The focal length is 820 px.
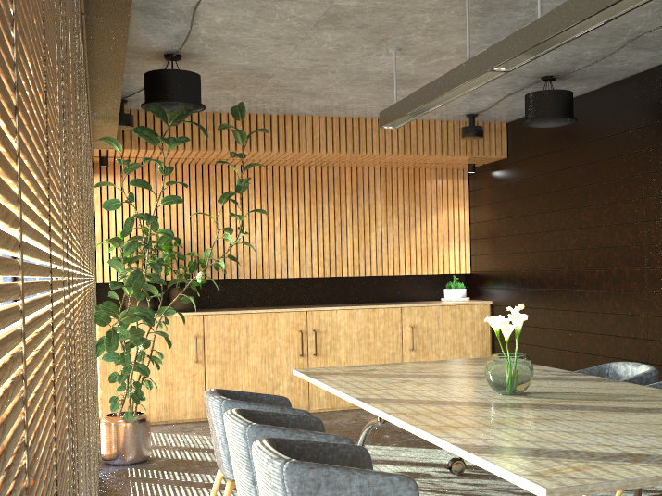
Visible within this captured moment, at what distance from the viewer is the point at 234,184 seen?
10555 millimetres

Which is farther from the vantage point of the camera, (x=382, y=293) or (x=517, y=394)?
(x=382, y=293)

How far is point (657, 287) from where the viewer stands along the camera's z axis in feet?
24.1

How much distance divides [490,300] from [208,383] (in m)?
3.76

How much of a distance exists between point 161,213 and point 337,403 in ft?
10.3

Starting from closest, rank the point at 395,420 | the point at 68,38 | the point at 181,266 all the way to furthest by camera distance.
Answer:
the point at 68,38
the point at 395,420
the point at 181,266

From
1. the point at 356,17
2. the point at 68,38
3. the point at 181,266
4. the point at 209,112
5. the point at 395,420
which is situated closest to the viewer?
the point at 68,38

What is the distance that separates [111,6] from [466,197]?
7562 millimetres

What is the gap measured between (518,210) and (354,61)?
3.65 meters

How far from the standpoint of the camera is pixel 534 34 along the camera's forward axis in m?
4.40

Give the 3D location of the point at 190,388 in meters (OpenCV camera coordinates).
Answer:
(-1.63, 1.62, 9.52)

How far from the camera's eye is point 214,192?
10283 millimetres

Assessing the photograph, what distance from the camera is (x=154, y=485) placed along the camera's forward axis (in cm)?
667

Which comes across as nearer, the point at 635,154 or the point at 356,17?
the point at 356,17

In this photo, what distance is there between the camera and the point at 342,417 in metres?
9.49

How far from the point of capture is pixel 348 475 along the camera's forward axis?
3.35 metres

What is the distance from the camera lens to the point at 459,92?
5526mm

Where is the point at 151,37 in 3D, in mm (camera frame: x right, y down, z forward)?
(-1346, -1580, 6308)

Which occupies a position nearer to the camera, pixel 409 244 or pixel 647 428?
pixel 647 428

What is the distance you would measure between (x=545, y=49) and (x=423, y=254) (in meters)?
6.61

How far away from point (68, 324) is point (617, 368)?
559 cm

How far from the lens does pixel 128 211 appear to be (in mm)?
10005

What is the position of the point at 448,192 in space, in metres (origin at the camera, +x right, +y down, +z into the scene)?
(1.60, -0.76, 11.13)
